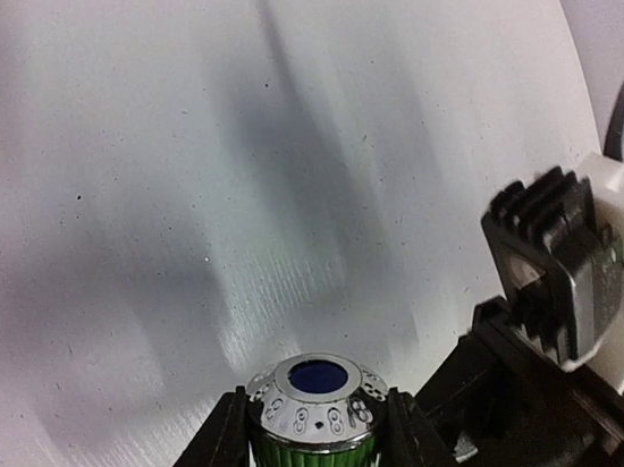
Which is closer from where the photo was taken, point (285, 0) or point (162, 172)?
point (162, 172)

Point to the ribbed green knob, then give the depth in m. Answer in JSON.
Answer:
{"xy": [314, 459], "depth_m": 0.075}

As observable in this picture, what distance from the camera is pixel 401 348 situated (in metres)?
0.216

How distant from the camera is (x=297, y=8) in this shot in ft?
0.581

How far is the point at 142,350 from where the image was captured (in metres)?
0.139

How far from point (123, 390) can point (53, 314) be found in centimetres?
4.1

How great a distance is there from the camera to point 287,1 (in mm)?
174

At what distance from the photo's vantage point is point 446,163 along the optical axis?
0.782ft

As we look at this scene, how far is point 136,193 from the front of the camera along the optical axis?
139mm

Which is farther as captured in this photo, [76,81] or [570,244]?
[76,81]

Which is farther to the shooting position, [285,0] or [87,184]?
[285,0]

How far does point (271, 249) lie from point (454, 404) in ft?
0.329

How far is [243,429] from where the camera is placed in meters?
0.077

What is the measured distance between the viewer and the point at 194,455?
0.211 feet

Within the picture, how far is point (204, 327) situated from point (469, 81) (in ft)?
0.810

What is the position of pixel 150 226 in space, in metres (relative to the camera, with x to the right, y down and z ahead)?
(-0.063, -0.002, 0.142)

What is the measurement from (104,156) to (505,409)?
185 millimetres

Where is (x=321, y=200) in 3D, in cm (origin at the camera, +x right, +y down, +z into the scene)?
(0.5, -1.6, 18.5)
